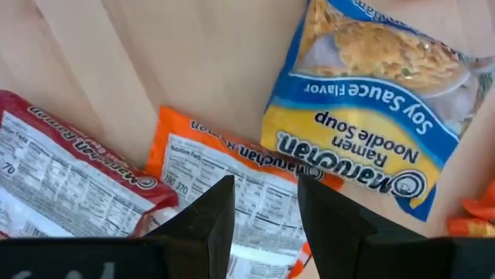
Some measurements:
Input: If something were placed exactly halfway between the red packet at (70, 186) and the blue-and-yellow soy sauce packet at (371, 116), would it appear to the right of the red packet at (70, 186)?
Output: Yes
Input: In the camera image, which one lacks the other on its right side: the red packet at (70, 186) or the orange packet at (259, 203)?
Output: The orange packet
Input: Suppose the blue-and-yellow soy sauce packet at (371, 116) stays put and the orange packet at (259, 203) gets nudged away from it. Seen from the camera, does the orange packet at (259, 203) slide left or right?
Output: Left
Input: Ranking the objects by how close they appear to the image's bottom edge, closest first, does the blue-and-yellow soy sauce packet at (371, 116) rank above the red packet at (70, 186)?
Output: No
